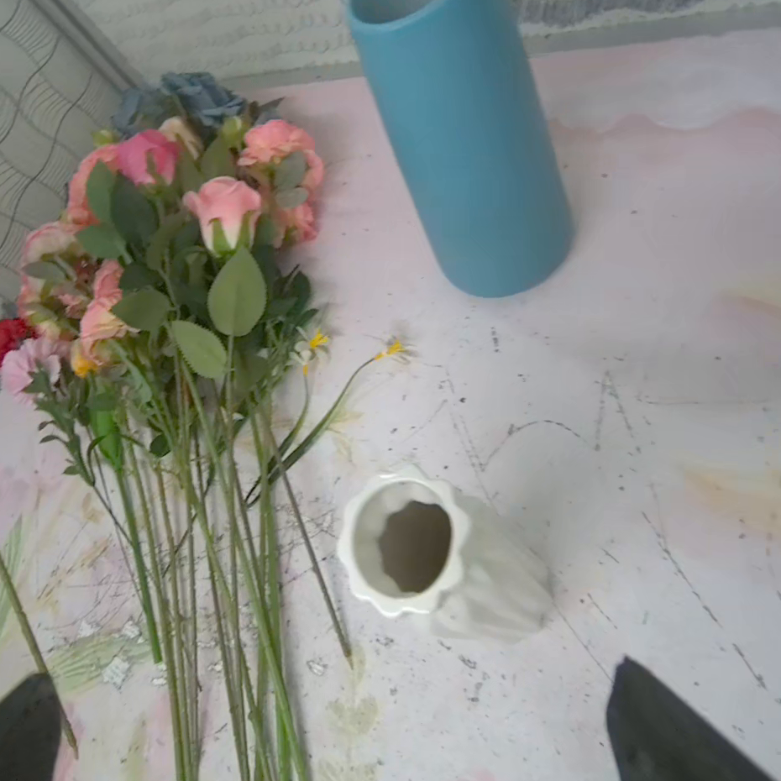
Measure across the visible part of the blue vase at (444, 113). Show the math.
True size: about 8.0 cm
Opposite edges: (387, 133), (533, 84)
Size in the image = sqrt((533 - 387)^2 + (133 - 84)^2) = 154 px
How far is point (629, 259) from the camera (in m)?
0.39
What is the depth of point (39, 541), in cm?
56.3
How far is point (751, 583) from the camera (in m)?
0.30
